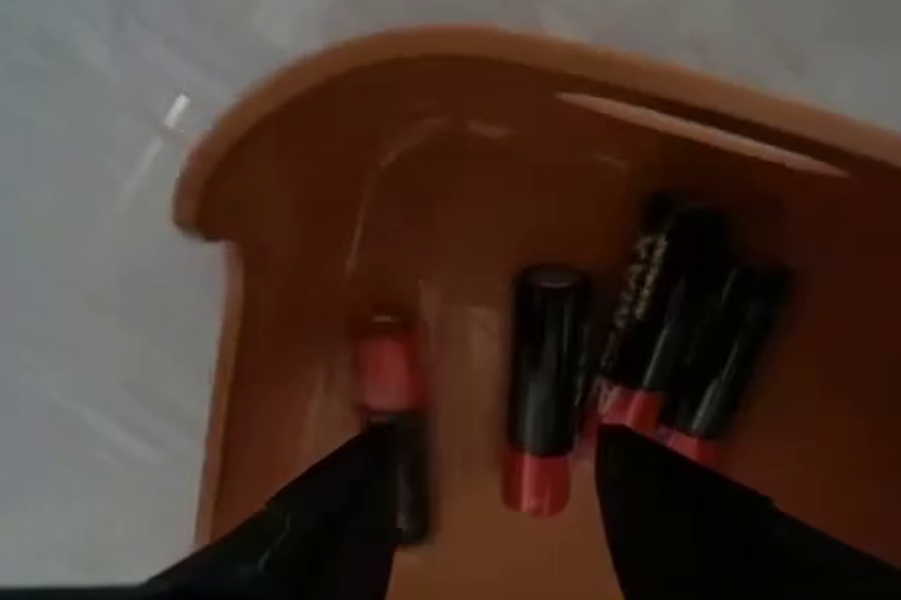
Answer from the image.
* **required jaw opening for the dark battery at (551, 288):** 1.3cm
* **sensor-to-dark battery at (551, 288) distance:** 12.1cm
